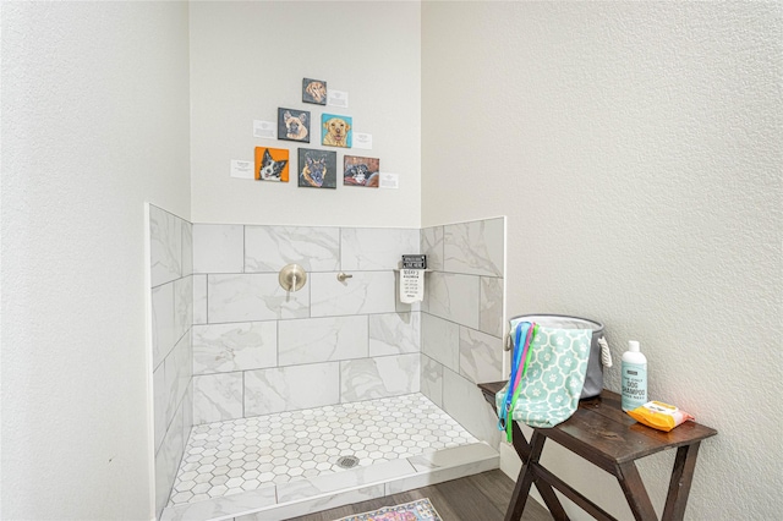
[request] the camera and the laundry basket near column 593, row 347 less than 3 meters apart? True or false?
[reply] true
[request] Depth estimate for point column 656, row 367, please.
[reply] roughly 1.42 meters
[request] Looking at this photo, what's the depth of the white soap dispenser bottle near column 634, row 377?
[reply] roughly 1.37 meters
